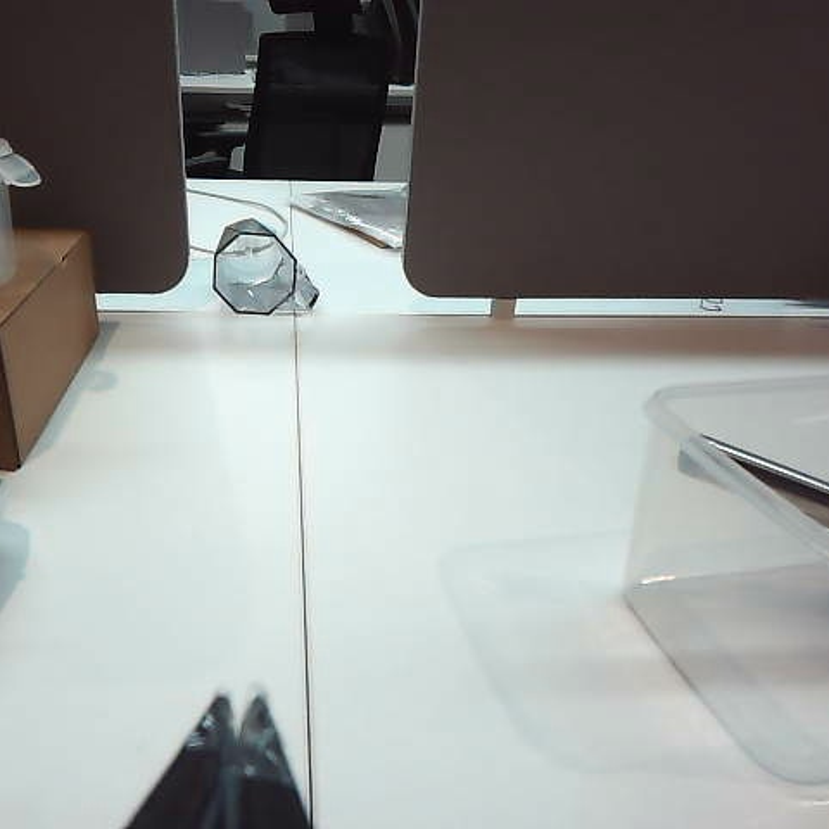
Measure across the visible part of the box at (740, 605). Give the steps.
Real size ≈ 15.4 cm
Edges: (740, 384), (740, 743)
Size in pixels = 743 − 384 = 359 px
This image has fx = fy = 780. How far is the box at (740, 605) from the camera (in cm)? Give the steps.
Distance from the camera = focal length × real size / size in pixels = 780 × 15.4 / 359 = 33.5 cm
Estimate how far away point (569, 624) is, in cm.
36.7
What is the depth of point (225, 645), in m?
0.35
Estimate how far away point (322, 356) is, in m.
0.65
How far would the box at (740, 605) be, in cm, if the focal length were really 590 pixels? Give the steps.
Distance from the camera = focal length × real size / size in pixels = 590 × 15.4 / 359 = 25.3 cm
